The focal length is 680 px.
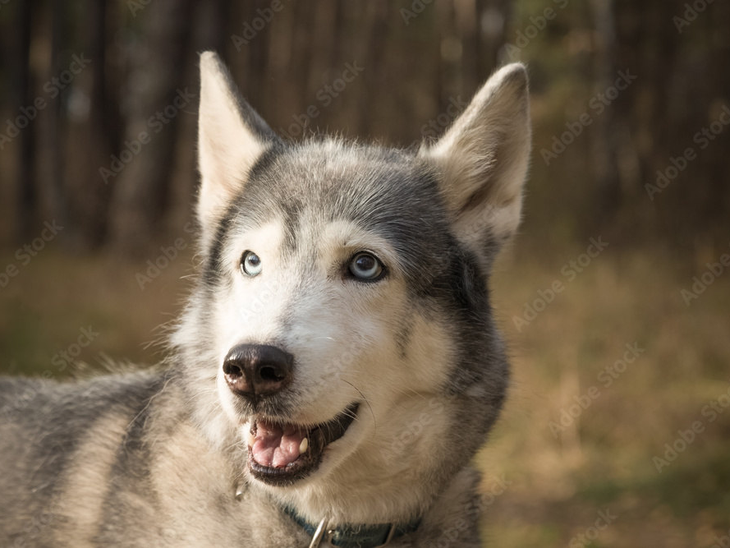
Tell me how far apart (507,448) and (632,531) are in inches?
56.1

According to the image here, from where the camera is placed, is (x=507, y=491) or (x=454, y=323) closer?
(x=454, y=323)

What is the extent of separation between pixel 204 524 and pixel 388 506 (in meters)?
0.73

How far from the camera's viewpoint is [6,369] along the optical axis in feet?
23.5

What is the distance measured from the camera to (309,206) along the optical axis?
2804mm

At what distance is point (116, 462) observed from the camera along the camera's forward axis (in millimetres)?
2960

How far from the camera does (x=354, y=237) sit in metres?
2.72

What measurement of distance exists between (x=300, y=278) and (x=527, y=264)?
8.42 m

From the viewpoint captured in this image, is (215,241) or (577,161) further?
(577,161)

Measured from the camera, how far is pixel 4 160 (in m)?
28.8

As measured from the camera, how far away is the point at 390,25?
24581 millimetres

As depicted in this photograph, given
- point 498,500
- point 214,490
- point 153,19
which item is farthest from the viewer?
point 153,19

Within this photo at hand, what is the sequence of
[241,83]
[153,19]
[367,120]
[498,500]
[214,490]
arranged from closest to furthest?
[214,490], [498,500], [153,19], [241,83], [367,120]

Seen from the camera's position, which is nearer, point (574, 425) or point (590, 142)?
point (574, 425)

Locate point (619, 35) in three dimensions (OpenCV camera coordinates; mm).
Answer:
(5644, -5281, 15041)

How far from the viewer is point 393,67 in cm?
2366

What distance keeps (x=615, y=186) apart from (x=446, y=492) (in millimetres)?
13528

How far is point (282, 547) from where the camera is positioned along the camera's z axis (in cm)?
266

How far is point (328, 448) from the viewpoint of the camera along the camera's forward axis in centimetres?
249

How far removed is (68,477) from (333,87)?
13279 mm

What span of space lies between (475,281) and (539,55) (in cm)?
1527

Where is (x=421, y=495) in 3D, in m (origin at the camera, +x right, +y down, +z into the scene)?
(0.23, 0.91, 2.78)

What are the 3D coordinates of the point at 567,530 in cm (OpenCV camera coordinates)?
(162, 205, 542)
